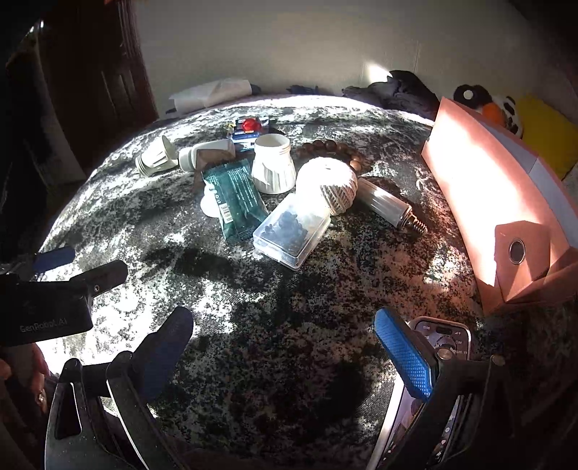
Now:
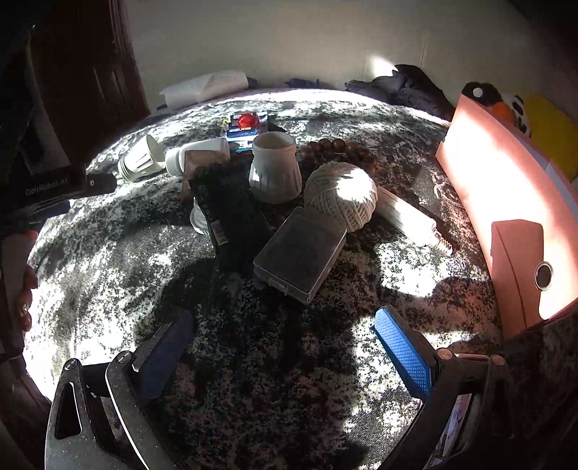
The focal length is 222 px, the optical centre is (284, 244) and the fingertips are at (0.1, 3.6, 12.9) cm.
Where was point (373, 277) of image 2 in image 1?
[354, 251]
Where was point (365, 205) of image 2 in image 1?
[346, 192]
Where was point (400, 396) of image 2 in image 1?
[379, 352]
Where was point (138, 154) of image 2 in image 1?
[154, 152]
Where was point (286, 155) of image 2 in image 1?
[282, 152]
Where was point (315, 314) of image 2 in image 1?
[303, 278]
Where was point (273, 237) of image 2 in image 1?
[269, 216]
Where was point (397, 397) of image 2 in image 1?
[375, 353]
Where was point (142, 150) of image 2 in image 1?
[157, 148]
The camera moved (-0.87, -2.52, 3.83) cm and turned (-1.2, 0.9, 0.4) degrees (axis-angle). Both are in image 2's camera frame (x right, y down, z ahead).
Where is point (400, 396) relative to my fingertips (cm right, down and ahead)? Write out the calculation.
Match in image 1: (379, 352)
Lens distortion: too large to triangulate
Depth ≈ 11.3 cm
Right of the camera ≈ 8.2 cm
Down from the camera ≈ 10.6 cm
Offset = (right, down, depth) − fingertips = (8.2, 10.6, 11.3) − (0.1, 3.6, 12.9) = (8.1, 7.0, -1.6) cm
Between the fingers? no
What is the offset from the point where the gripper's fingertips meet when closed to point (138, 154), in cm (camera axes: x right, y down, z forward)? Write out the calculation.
Match in image 1: (154, 152)
Lens distortion: too large to triangulate
Depth ≈ 22.6 cm
Right of the camera ≈ -19.0 cm
Down from the camera ≈ -11.8 cm
Offset = (right, down, depth) − fingertips = (-19.0, -11.8, 22.6) − (0.1, 3.6, 12.9) = (-19.1, -15.4, 9.7) cm
Between the fingers? no
